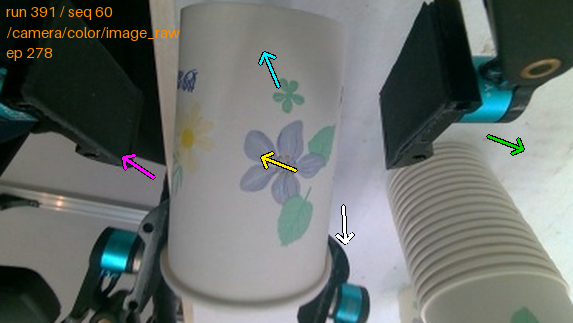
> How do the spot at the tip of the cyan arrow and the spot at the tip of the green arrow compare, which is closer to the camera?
The spot at the tip of the cyan arrow.
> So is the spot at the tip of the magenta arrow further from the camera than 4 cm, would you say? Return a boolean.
True
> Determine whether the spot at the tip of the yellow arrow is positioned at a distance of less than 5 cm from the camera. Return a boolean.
False
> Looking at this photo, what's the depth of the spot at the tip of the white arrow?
29.5 cm.
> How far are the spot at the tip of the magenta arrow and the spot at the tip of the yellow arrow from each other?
4.0 cm.
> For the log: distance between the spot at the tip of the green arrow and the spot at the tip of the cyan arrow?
21.7 cm.
